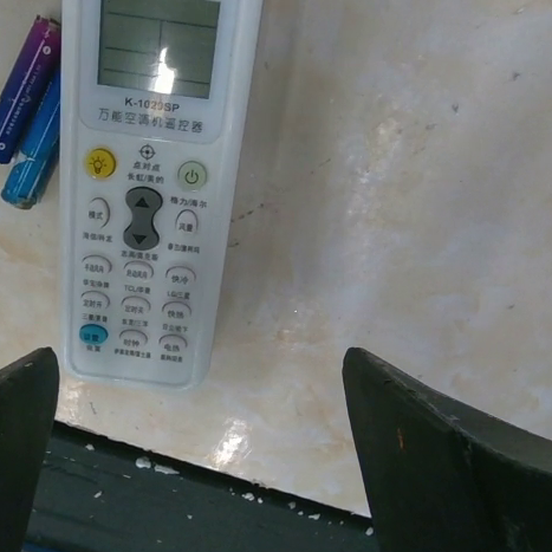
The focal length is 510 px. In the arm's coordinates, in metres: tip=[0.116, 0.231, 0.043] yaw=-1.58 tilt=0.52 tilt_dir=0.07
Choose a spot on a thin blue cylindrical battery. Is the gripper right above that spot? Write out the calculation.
Thin blue cylindrical battery: at (38, 62)
Spot straight below the gripper: (202, 340)
Error right in the image ≈ -0.047 m
Error up in the image ≈ 0.081 m
Image right, in the arm's axes = (cos(yaw), sin(yaw)) = (cos(-1.58), sin(-1.58)) = (-0.009, -1.000)
Image up, in the arm's axes = (-sin(yaw), cos(yaw)) = (1.000, -0.009)
Move = error right × image right + error up × image up = -0.047 × (-0.009, -1.000) + 0.081 × (1.000, -0.009) = (0.081, 0.046) m
Goal = tip + move = (0.116, 0.231) + (0.081, 0.046) = (0.197, 0.277) m
Distance to move = √(0.081² + 0.046²) = 0.093 m
Lined up (within 0.02 m)? 0.093 ≥ 0.02, so no
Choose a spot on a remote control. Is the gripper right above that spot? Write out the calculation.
Remote control: at (156, 53)
Spot straight below the gripper: (202, 340)
Error right in the image ≈ -0.012 m
Error up in the image ≈ 0.081 m
Image right, in the arm's axes = (cos(yaw), sin(yaw)) = (cos(-1.58), sin(-1.58)) = (-0.009, -1.000)
Image up, in the arm's axes = (-sin(yaw), cos(yaw)) = (1.000, -0.009)
Move = error right × image right + error up × image up = -0.012 × (-0.009, -1.000) + 0.081 × (1.000, -0.009) = (0.081, 0.011) m
Goal = tip + move = (0.116, 0.231) + (0.081, 0.011) = (0.197, 0.242) m
Distance to move = √(0.081² + 0.011²) = 0.082 m
Lined up (within 0.02 m)? 0.082 ≥ 0.02, so no
